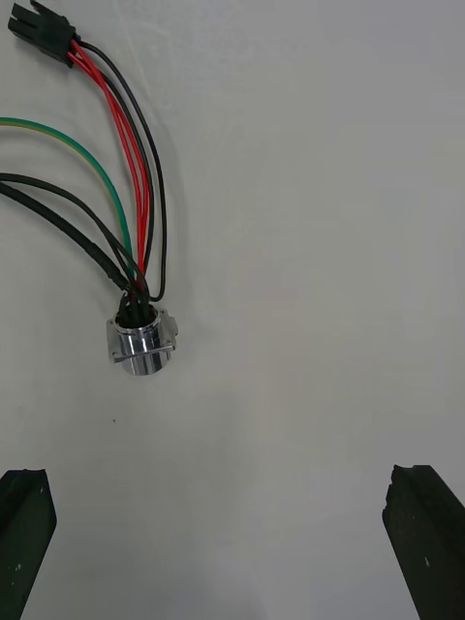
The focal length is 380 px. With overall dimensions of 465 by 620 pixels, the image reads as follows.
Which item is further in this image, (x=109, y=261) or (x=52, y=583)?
(x=52, y=583)

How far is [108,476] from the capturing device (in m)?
0.222

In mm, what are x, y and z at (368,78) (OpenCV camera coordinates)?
(70, -115, 188)

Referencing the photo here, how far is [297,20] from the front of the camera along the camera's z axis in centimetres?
17.8

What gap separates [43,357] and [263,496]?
0.515 ft

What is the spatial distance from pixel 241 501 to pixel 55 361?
14.2 cm

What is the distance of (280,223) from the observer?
20.0 cm

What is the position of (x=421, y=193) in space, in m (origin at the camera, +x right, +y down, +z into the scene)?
(0.106, -0.064, 0.207)

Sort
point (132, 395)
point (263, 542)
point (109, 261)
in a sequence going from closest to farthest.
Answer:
1. point (109, 261)
2. point (132, 395)
3. point (263, 542)

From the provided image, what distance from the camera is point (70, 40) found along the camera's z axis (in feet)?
0.537

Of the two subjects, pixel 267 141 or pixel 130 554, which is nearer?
pixel 267 141

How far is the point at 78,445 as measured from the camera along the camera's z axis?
214 mm

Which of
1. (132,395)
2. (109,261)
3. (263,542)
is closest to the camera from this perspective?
(109,261)

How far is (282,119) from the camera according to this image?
0.188 meters

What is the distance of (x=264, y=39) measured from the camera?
0.178m

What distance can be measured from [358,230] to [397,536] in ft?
0.497

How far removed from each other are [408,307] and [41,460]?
229 mm

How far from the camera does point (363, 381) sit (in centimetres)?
23.0

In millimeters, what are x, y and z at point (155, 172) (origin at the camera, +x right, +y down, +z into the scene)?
(-36, -67, 186)

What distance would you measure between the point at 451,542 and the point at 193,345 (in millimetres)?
150

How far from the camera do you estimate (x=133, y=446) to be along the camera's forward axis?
219 millimetres

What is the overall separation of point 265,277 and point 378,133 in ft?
0.311

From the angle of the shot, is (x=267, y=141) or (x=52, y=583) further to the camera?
(x=52, y=583)
